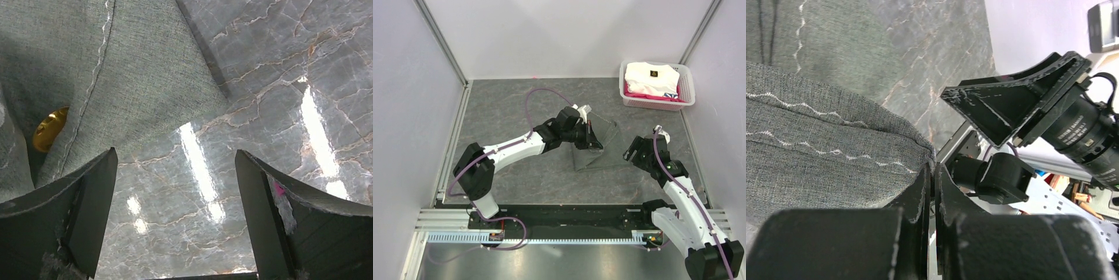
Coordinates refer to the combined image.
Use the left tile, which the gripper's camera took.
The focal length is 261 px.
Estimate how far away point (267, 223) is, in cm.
9.8
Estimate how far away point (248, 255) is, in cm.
25.7
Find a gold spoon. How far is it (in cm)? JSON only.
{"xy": [50, 128], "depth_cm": 28.8}
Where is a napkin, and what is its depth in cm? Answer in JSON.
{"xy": [107, 47], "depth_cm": 26.7}
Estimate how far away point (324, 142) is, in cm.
21.3
